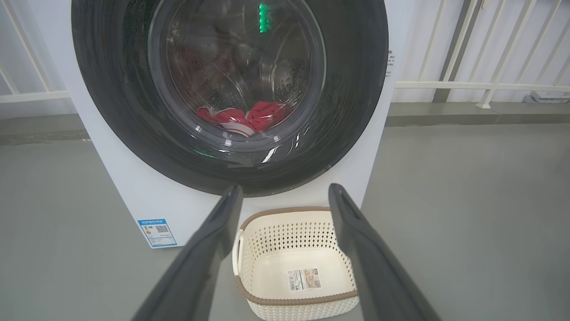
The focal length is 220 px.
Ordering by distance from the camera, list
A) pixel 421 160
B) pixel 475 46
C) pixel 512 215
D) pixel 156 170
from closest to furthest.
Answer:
pixel 156 170 < pixel 512 215 < pixel 421 160 < pixel 475 46

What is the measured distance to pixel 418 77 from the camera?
1.426m

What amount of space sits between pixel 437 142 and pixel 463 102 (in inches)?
28.68

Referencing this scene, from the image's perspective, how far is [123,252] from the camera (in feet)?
2.060

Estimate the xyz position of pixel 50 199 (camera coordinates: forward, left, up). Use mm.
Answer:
(798, 913, -102)

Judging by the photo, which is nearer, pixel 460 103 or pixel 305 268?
pixel 305 268

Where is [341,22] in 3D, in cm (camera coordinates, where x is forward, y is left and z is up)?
(32.8, -8.6, 23.3)

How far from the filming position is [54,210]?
2.481ft

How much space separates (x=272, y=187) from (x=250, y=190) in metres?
0.051

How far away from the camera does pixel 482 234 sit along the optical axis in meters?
0.685

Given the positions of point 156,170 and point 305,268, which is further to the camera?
point 305,268

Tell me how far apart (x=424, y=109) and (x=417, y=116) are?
0.524 ft

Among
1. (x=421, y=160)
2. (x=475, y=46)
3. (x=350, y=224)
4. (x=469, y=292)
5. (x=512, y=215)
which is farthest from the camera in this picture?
(x=475, y=46)

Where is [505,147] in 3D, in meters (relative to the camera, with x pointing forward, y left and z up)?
(1.175, -1.241, 0.146)

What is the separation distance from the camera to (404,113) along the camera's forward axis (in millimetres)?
1403

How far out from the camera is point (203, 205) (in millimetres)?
541

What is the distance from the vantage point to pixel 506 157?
1082 mm

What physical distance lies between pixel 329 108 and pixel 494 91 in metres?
1.857

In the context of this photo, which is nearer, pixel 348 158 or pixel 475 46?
pixel 348 158

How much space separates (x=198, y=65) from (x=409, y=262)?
0.731 metres

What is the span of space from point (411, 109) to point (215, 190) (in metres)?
1.506

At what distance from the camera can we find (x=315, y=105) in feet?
1.429

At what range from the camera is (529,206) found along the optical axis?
2.591ft
